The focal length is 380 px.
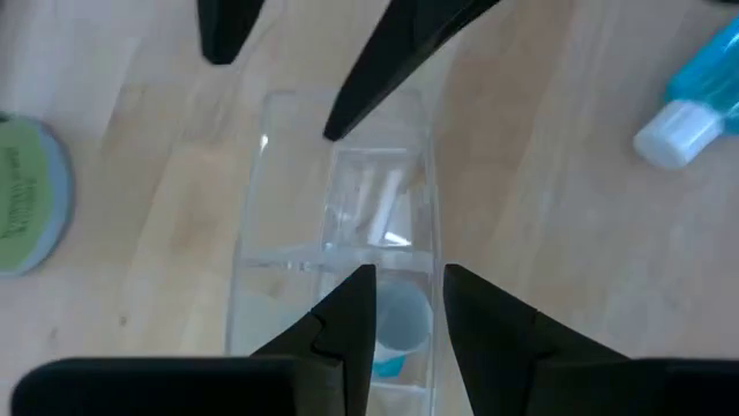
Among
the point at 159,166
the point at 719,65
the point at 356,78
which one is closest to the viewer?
the point at 356,78

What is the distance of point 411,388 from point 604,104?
6.49 inches

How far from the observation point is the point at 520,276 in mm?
178

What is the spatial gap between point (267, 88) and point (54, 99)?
5.72 inches

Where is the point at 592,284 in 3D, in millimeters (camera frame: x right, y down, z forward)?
(102, 34, 172)

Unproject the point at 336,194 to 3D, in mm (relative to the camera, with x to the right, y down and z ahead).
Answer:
(-19, -9, 197)

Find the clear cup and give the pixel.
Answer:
(335, 242)

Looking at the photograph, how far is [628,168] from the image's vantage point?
16.9 cm

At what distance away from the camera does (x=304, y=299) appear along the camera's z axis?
20.0 cm

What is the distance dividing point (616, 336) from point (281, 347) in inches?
6.71

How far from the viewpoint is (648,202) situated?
16.7 centimetres

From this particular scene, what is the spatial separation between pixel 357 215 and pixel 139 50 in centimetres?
16.6

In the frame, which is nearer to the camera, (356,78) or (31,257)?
(356,78)

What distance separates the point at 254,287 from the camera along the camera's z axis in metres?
0.206

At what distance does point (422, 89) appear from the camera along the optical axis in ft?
0.615

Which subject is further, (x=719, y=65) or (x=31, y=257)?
(x=31, y=257)

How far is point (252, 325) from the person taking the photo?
0.678 ft

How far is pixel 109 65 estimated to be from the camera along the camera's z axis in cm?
22.5
